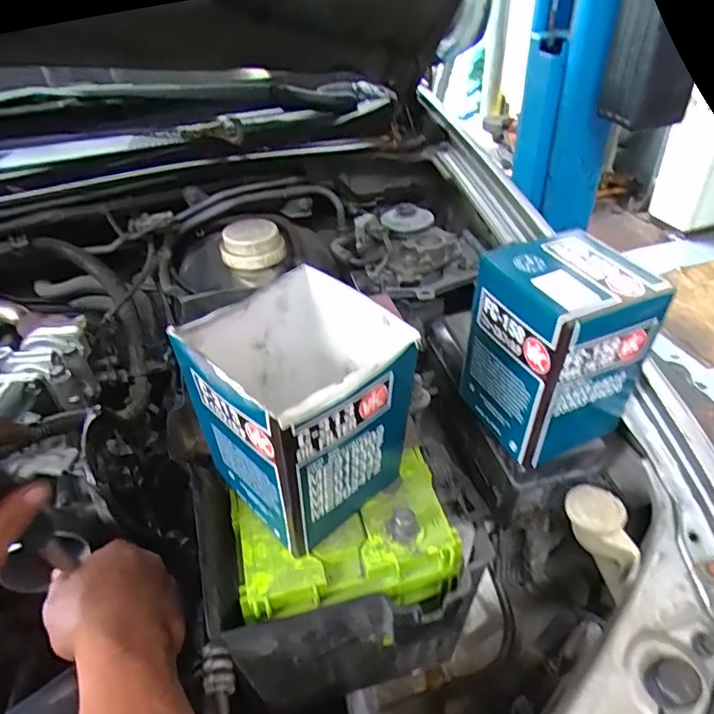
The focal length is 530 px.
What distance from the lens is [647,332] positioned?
0.39m

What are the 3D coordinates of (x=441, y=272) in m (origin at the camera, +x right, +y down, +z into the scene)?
(0.101, -0.101, 0.638)

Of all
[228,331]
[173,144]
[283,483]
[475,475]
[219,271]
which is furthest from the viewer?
[219,271]

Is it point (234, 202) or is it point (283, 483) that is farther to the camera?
point (234, 202)

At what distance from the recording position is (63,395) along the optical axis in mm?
547

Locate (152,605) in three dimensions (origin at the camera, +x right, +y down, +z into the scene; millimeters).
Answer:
(-151, 184, 393)

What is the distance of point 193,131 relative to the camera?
69.3cm

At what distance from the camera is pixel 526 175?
174.0 cm

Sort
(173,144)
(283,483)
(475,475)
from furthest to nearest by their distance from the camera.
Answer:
1. (173,144)
2. (475,475)
3. (283,483)

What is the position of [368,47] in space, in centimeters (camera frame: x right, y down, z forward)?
(1.4, -39.4, 67.5)

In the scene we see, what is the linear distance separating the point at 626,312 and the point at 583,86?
1.44m

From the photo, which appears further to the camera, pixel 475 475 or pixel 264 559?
pixel 475 475

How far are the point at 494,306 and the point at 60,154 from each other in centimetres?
58.7

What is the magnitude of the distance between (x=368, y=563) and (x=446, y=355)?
0.27 meters

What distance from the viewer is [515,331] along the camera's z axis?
0.40m

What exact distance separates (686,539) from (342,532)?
0.856 ft

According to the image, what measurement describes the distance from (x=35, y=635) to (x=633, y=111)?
5.151ft

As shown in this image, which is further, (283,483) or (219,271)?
(219,271)

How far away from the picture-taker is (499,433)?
465 millimetres

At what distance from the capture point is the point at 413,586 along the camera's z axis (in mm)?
404

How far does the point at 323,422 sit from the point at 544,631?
1.360 feet

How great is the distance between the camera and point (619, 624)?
0.38m

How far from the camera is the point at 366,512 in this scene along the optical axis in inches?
16.63
